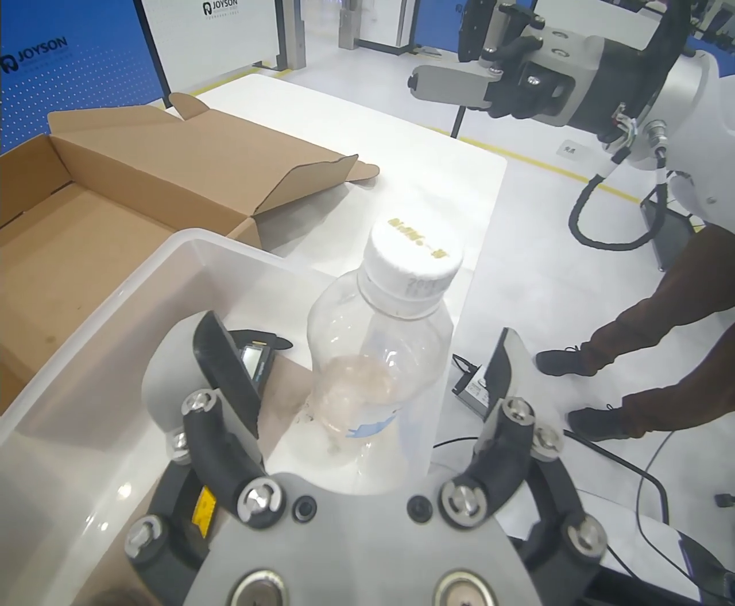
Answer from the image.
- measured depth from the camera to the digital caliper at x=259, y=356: 23 cm
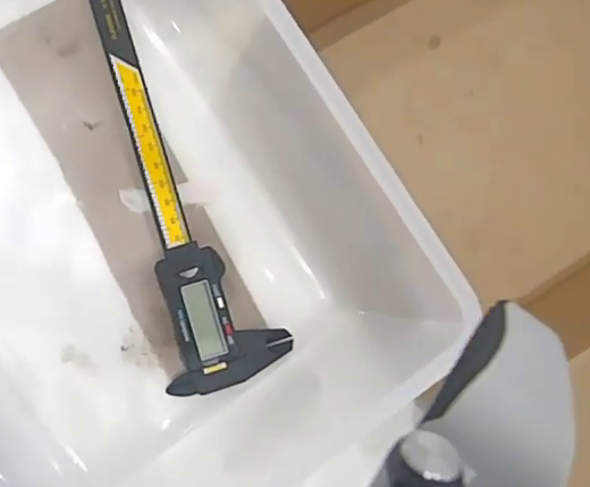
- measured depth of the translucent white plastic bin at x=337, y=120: 23 cm
